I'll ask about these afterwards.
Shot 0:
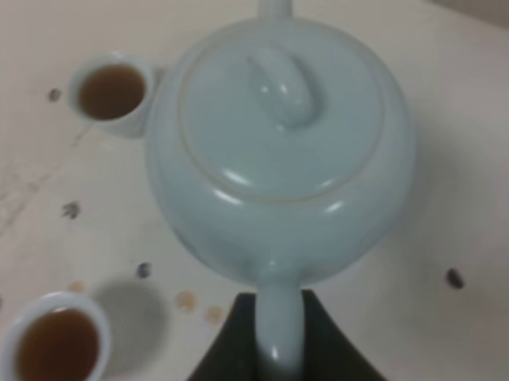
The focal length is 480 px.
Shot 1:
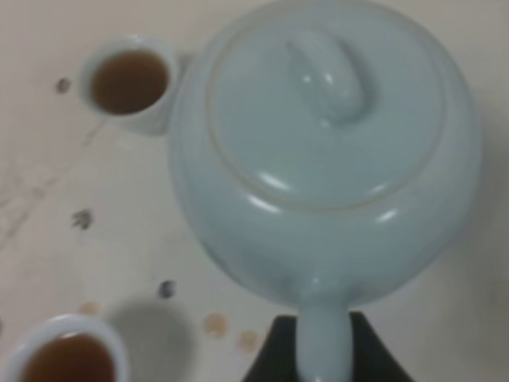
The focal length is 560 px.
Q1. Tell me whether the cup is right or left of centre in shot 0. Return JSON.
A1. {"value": "left"}

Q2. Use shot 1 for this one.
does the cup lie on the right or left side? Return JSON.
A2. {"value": "left"}

